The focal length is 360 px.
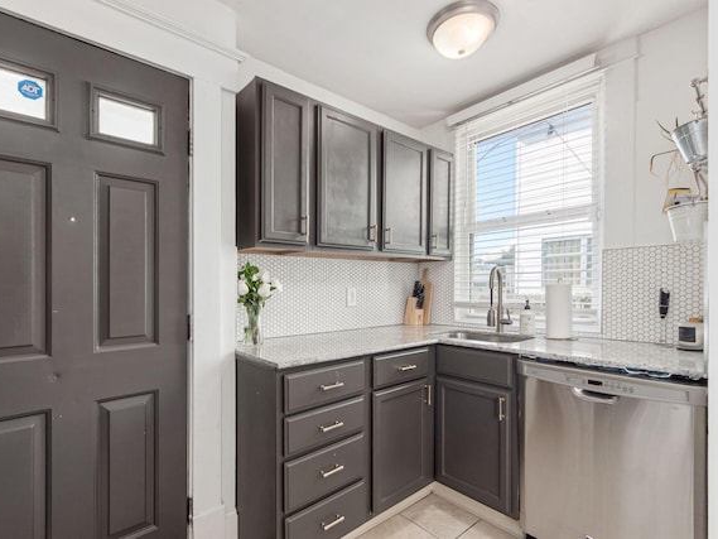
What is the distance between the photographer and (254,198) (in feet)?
5.90

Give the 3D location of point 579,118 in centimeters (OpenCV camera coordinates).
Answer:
(141, -97, 234)

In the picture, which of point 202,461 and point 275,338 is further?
point 275,338

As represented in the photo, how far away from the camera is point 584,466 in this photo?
164 centimetres

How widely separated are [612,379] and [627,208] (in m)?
1.09

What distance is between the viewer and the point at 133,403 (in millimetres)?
1498

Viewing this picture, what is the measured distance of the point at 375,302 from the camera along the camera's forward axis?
9.35 ft

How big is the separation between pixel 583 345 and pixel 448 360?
717 millimetres

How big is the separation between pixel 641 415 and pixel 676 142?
1.14m

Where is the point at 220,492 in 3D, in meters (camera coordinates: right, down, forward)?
(-0.69, 1.10, 1.75)

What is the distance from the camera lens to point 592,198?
2.27 m

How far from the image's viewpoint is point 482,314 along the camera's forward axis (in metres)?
2.76

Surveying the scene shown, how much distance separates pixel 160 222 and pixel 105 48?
0.74m

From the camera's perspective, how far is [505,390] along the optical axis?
6.25 ft

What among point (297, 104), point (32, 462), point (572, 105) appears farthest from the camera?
point (572, 105)

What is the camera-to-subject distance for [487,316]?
102 inches

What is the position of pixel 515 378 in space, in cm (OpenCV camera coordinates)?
(80, 56, 188)

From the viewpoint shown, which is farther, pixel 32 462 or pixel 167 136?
pixel 167 136

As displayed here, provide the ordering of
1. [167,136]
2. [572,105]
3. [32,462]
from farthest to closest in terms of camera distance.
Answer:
[572,105], [167,136], [32,462]

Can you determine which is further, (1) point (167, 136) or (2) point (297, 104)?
(2) point (297, 104)

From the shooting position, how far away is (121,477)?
1459mm

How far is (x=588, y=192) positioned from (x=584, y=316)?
30.3 inches

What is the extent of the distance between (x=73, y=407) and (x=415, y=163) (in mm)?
2341
